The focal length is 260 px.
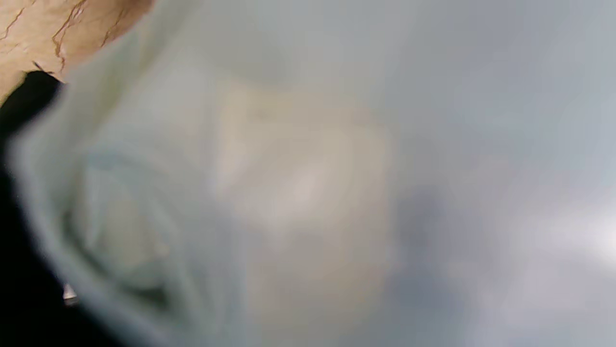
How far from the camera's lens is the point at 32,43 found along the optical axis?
304mm

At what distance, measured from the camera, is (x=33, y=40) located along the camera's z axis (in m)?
0.300

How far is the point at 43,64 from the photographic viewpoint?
343mm

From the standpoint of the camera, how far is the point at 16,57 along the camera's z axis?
12.49 inches

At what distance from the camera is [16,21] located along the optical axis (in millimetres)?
268

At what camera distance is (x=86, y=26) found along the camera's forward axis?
30.1 cm

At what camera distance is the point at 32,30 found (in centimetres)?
28.6
